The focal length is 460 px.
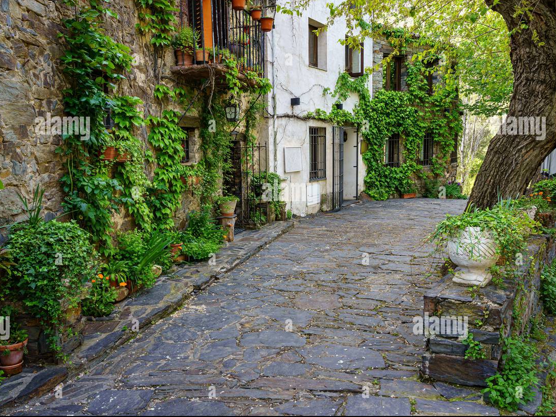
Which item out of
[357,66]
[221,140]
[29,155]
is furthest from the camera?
[357,66]

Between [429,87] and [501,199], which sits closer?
[501,199]

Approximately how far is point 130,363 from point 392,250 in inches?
191

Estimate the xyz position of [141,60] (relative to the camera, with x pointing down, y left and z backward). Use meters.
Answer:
(-1.97, 1.82, -6.19)

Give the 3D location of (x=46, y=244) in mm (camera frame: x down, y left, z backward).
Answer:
(289, 1835, -3666)

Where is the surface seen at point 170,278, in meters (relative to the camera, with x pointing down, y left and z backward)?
(0.89, 1.38, -5.88)

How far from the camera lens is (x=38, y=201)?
4144 millimetres

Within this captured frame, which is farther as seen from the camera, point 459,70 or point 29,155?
point 459,70

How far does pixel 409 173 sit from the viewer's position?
15.7 meters

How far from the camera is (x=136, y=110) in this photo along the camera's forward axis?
5.80 m

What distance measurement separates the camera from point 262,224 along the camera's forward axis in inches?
372

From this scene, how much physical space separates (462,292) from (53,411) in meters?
3.01

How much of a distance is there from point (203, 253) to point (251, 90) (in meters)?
3.47

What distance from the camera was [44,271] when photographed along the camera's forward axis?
352cm

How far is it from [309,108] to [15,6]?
26.4ft

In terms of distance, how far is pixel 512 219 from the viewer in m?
3.73

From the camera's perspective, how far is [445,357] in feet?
10.7

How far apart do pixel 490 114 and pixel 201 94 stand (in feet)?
45.1

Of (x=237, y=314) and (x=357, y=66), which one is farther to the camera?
(x=357, y=66)

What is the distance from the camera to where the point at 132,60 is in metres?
5.25

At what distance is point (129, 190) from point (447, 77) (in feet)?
23.2

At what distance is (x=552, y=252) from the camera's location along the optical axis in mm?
6239

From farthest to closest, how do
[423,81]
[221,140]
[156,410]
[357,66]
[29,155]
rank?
1. [423,81]
2. [357,66]
3. [221,140]
4. [29,155]
5. [156,410]
